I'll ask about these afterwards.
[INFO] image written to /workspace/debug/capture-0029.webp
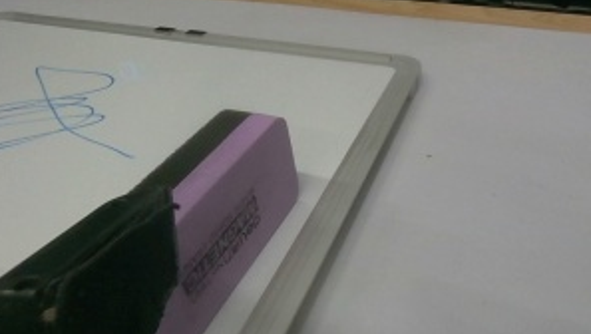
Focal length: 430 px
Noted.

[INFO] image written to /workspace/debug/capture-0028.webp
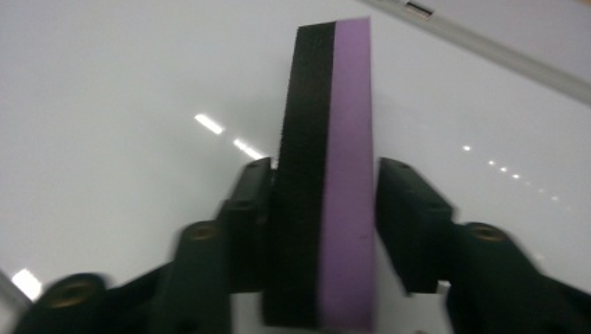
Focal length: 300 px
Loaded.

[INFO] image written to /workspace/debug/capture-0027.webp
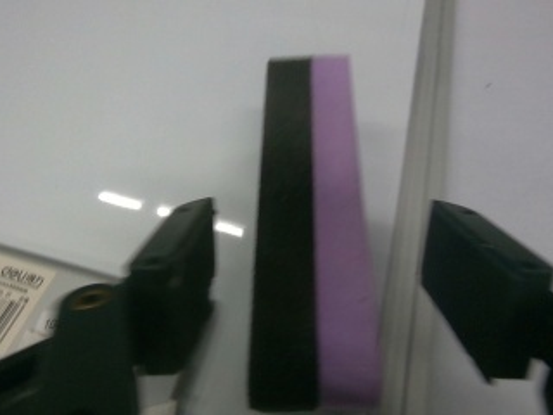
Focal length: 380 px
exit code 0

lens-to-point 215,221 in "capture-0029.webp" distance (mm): 162
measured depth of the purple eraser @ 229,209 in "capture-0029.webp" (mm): 168
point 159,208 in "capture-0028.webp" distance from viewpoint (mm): 132
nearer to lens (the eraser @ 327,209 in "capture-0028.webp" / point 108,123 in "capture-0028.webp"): eraser @ 327,209 in "capture-0028.webp"
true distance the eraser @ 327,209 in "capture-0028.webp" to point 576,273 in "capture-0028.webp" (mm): 124
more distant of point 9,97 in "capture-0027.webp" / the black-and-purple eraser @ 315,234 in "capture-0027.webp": point 9,97 in "capture-0027.webp"
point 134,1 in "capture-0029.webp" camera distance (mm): 512
